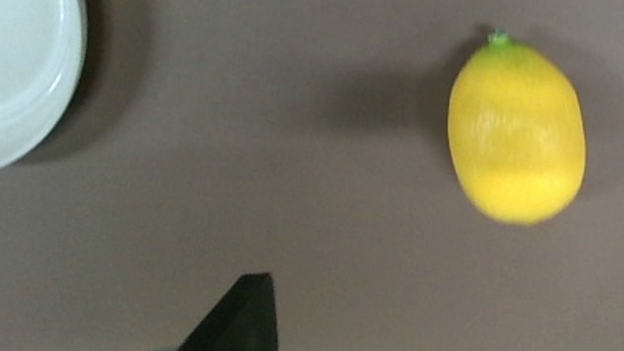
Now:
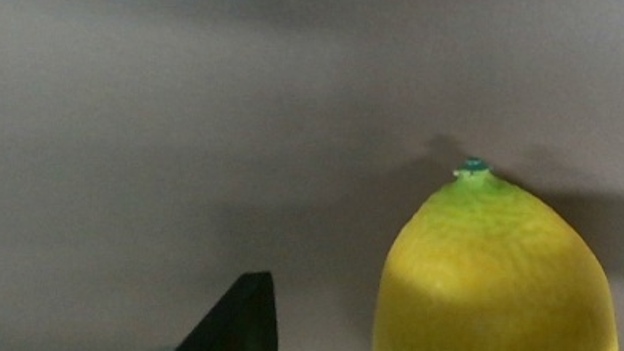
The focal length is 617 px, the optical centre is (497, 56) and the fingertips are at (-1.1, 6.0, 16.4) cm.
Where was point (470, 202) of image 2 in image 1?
[499, 51]
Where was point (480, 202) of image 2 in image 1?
[505, 51]
